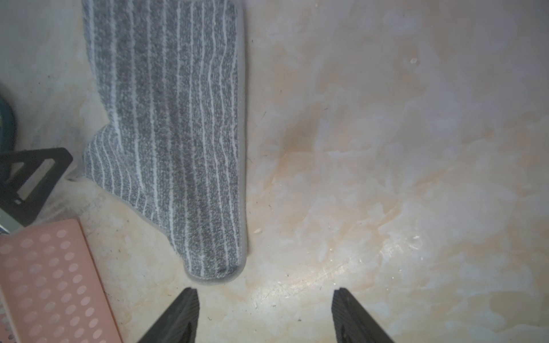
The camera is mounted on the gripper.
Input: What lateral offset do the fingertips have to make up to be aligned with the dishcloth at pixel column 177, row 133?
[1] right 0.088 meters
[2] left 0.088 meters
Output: 2
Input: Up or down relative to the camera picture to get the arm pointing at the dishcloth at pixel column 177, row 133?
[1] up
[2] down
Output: 1
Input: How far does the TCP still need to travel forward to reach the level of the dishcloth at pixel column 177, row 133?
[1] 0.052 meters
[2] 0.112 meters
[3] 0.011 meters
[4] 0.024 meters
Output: 2
